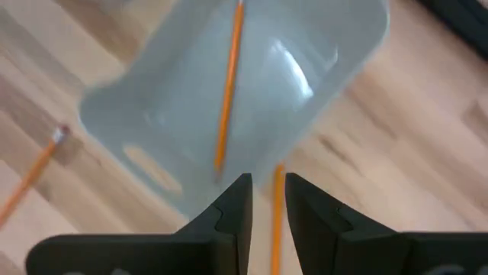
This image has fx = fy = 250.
Before grasping the pencil near (229, 87), does the gripper need to go left? yes
Does the hand have to go higher or lower in its camera image to point at the pencil near (229, 87)? up
